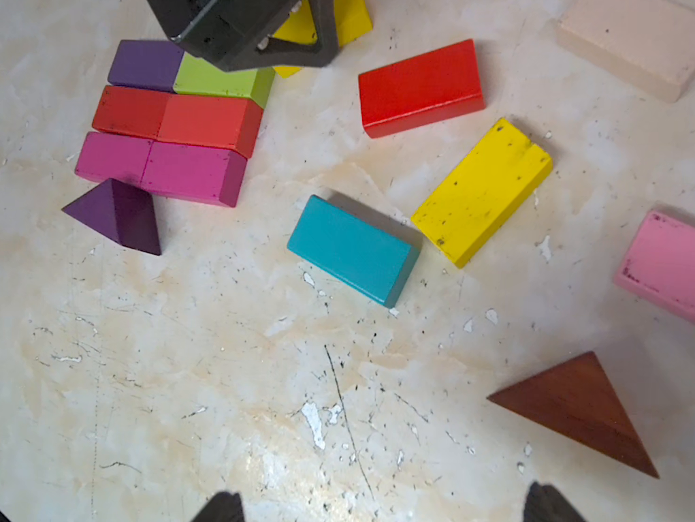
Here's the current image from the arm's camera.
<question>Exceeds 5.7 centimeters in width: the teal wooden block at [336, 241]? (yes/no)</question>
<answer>No</answer>
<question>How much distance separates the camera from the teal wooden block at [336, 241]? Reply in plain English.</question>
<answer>Approximately 22.4 centimeters.</answer>
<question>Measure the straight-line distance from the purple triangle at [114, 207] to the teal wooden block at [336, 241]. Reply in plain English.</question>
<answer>Straight line: 13.5 centimeters.</answer>
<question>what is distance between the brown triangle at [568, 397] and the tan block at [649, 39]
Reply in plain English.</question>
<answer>My estimate is 14.7 centimeters.</answer>
